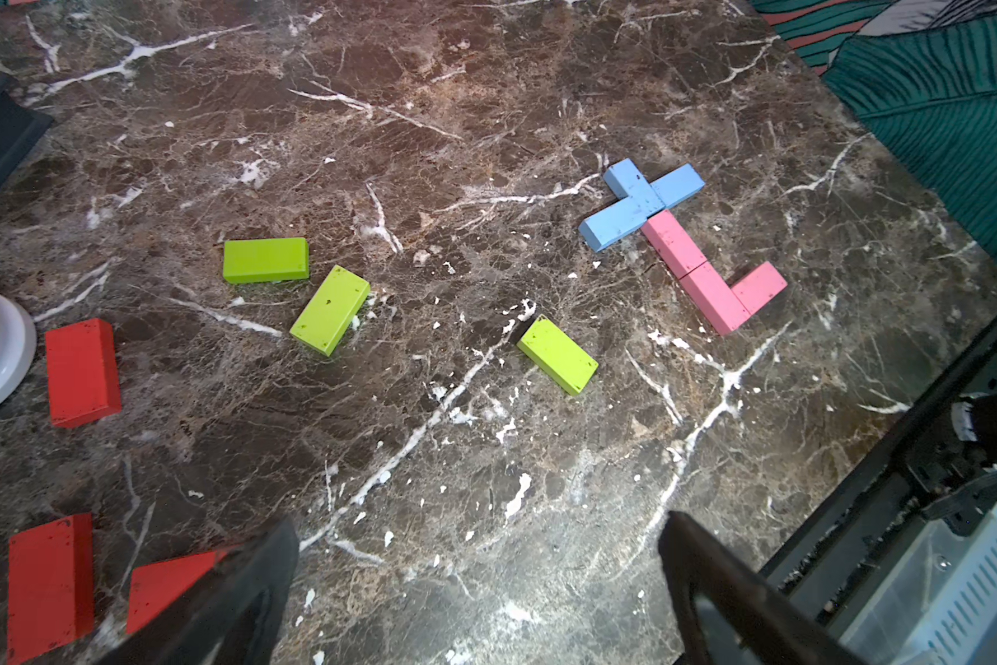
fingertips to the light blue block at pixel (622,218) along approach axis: 30.0 cm
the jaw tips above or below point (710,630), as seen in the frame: above
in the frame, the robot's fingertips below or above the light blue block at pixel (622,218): below
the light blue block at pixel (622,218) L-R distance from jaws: right: 14.0 cm
